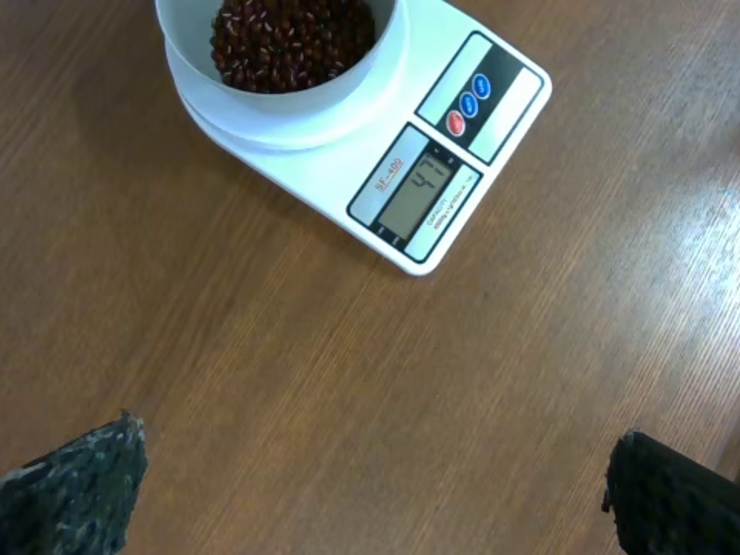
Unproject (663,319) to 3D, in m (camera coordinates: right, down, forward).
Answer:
(0.179, 0.026, 0.298)

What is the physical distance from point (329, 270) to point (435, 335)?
76 millimetres

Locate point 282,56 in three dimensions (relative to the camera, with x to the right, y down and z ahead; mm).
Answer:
(-48, -122, 277)

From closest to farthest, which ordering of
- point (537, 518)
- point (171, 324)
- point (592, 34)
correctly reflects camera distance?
1. point (537, 518)
2. point (171, 324)
3. point (592, 34)

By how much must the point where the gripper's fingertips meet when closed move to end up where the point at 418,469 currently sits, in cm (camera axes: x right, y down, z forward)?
(2.7, 7.7, 19.4)

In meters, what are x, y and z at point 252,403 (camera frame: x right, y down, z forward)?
(-0.069, 0.074, 0.298)

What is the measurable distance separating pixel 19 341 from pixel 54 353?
0.024 metres

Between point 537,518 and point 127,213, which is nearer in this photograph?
point 537,518

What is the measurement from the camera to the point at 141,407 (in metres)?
0.300

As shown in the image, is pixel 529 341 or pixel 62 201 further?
pixel 62 201

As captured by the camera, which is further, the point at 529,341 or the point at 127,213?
the point at 127,213

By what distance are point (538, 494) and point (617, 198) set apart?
0.186m

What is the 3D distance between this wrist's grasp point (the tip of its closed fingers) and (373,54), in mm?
206

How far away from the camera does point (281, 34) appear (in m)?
0.279

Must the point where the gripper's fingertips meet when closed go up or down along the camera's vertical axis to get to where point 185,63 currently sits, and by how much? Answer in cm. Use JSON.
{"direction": "up", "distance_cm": 13.4}

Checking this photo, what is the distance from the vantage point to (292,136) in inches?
11.16

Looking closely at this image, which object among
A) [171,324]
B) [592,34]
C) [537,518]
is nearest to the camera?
[537,518]

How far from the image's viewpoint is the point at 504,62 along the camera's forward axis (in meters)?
0.306

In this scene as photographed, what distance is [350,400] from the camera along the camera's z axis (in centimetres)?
29.6

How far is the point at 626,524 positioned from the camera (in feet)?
0.305

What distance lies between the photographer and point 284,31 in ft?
0.915

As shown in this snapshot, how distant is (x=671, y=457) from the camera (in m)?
0.081

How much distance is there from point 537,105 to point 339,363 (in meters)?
0.198

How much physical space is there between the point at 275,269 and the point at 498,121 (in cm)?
16.4

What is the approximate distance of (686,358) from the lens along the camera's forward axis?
0.294 m

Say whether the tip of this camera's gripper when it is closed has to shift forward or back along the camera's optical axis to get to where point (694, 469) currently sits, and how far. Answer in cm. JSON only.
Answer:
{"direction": "back", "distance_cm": 2.0}

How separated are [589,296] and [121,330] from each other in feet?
0.939
